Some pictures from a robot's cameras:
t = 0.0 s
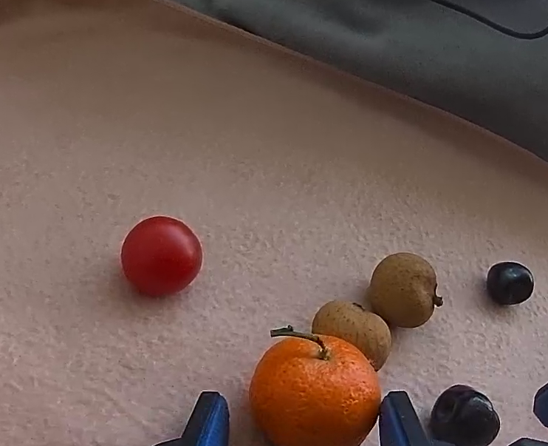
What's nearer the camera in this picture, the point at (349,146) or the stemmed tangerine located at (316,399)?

stemmed tangerine located at (316,399)

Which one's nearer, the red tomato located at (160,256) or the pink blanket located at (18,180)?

red tomato

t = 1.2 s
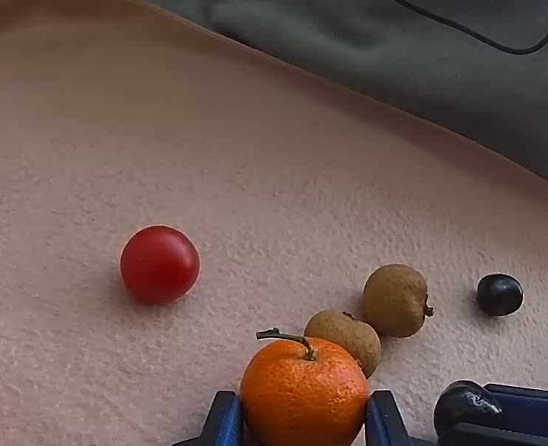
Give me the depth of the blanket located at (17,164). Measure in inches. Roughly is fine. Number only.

7

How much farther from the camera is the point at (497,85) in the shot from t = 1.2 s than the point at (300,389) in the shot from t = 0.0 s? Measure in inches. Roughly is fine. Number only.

7

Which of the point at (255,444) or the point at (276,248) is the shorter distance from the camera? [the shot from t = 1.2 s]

point at (255,444)

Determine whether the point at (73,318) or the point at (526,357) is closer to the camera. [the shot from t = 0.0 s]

point at (73,318)

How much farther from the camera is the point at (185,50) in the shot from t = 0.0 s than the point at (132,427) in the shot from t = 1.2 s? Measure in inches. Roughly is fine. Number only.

6

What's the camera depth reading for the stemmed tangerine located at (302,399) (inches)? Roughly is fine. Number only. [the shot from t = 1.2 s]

4

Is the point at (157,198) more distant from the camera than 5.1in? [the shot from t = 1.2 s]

yep

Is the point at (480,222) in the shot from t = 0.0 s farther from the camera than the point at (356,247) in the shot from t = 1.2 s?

yep

